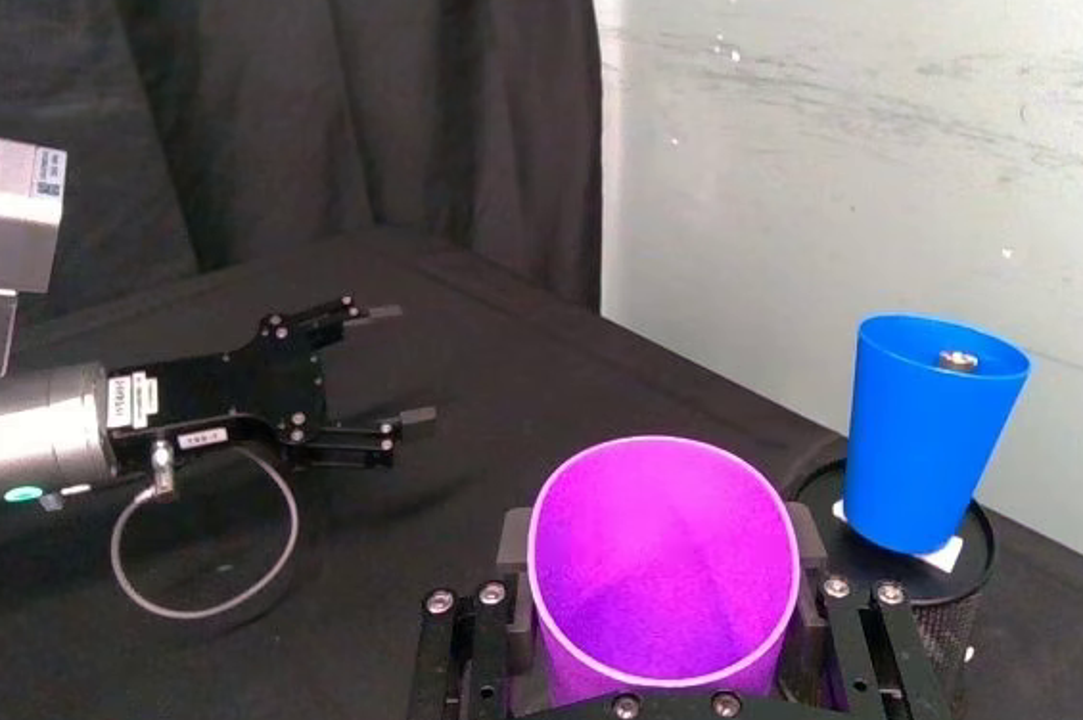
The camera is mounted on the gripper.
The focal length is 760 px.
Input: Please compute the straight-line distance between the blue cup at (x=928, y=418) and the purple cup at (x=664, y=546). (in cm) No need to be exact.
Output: approx 15 centimeters
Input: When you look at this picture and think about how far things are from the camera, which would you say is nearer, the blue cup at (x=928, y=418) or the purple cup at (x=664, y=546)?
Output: I'd say the purple cup.
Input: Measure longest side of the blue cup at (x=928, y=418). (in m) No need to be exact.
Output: Roughly 0.09 meters at its longest.
